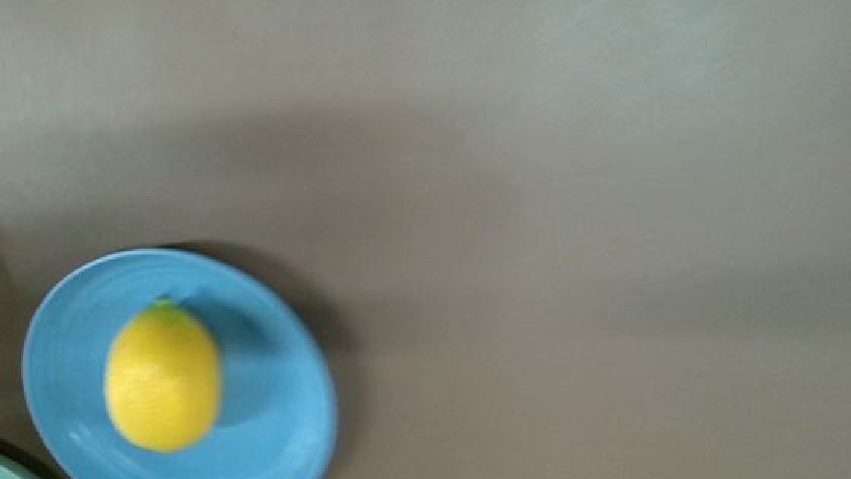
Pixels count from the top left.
How wide is the lemon at (163, 356) where the fingers would close on it?
0.072 meters
Which one is closer up, the blue plate at (262, 461) or the lemon at (163, 356)?
the lemon
